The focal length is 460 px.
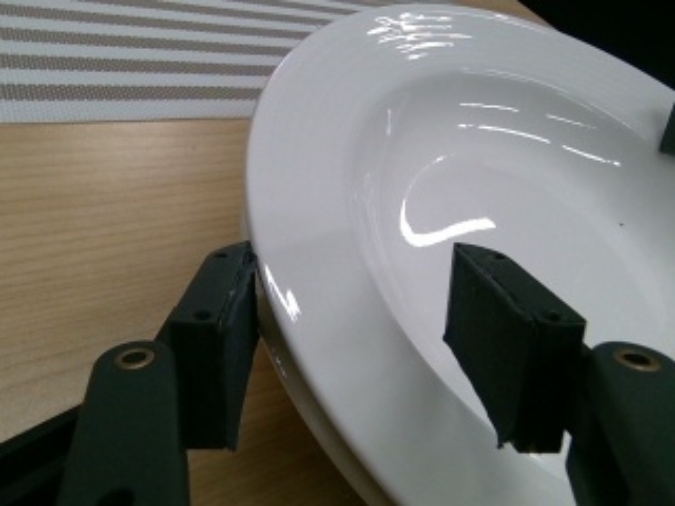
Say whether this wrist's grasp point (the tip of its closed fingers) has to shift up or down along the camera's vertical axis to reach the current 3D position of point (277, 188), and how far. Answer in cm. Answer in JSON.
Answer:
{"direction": "up", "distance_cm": 2.1}

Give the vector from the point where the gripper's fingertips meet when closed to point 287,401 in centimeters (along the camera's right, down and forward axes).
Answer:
(-1.9, 3.7, 2.2)

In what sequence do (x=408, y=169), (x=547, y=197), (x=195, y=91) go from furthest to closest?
(x=195, y=91) > (x=547, y=197) > (x=408, y=169)

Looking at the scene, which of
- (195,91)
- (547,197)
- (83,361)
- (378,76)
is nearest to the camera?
(83,361)

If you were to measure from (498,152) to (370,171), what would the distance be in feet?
0.24

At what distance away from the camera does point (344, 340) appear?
0.09 m

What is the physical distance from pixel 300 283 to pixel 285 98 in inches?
2.09

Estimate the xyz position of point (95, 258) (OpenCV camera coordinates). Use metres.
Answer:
(-0.077, 0.002, 0.142)

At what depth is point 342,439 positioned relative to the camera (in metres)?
0.08

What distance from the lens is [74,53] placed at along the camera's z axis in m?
0.20

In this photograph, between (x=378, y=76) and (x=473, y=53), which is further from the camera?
(x=473, y=53)

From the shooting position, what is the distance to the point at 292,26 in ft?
1.01

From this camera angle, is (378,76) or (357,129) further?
(378,76)

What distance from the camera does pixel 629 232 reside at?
0.19m

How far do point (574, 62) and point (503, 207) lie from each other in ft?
0.24

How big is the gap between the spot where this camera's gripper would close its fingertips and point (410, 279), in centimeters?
4.1

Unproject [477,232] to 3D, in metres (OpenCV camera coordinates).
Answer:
(0.052, -0.007, 0.172)

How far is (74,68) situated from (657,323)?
0.27m

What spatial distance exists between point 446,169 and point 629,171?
79mm

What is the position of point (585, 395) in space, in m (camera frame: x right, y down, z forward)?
(0.034, 0.020, 0.065)

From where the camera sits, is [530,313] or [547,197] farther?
[547,197]

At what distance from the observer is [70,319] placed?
0.13m

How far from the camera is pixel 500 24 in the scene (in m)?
0.19

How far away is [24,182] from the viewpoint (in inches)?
5.93

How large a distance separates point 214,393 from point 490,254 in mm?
56

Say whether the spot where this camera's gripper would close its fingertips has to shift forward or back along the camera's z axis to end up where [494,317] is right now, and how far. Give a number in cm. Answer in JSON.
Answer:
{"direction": "back", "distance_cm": 3.6}

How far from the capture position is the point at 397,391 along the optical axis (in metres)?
0.09
